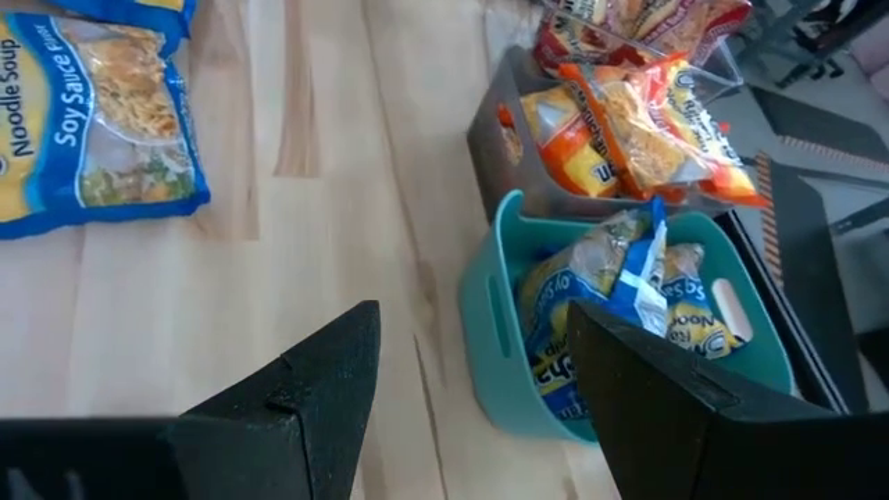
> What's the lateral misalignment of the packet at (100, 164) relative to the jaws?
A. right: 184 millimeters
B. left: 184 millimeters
B. left: 184 millimeters
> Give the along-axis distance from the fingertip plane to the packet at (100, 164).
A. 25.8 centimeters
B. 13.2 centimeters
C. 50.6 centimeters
B. 13.2 centimeters
